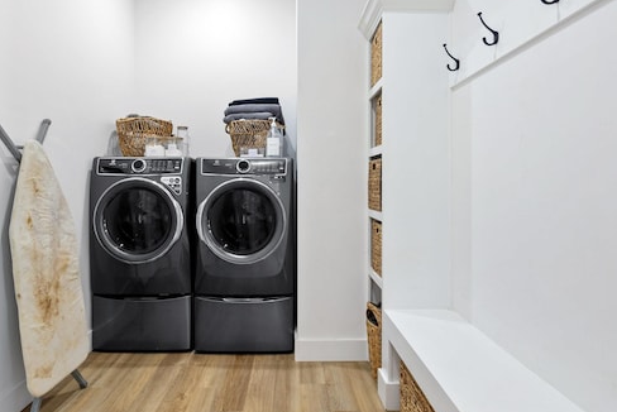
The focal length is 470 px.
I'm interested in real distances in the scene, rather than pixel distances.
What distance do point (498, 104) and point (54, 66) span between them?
1.99m

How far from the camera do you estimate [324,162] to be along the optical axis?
8.38ft

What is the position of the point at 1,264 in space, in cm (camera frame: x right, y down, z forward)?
(-121, 23, 182)

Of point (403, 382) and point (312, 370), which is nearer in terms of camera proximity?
point (403, 382)

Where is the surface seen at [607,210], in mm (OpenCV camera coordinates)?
(668, 10, 1069)

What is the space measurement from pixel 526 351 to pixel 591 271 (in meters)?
0.41

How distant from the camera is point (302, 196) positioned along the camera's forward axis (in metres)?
2.55

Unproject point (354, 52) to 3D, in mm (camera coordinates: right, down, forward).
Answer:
(248, -831, 2546)

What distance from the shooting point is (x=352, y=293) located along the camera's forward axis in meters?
2.57

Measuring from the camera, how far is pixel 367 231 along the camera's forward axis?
2557 millimetres

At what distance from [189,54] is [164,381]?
2.25 metres

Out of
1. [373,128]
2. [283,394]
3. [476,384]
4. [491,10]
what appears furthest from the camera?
[373,128]

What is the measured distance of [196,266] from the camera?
2.68 m

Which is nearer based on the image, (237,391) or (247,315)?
(237,391)

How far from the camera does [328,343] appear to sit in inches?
100

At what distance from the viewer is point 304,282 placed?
2559 millimetres

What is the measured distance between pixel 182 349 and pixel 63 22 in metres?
1.84

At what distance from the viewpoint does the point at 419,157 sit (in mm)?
2055

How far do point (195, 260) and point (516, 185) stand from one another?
184 cm

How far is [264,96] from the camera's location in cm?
342

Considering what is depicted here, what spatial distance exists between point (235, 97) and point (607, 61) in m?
2.67

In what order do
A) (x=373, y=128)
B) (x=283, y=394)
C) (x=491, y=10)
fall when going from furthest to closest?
(x=373, y=128) > (x=283, y=394) > (x=491, y=10)

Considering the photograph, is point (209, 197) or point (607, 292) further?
point (209, 197)
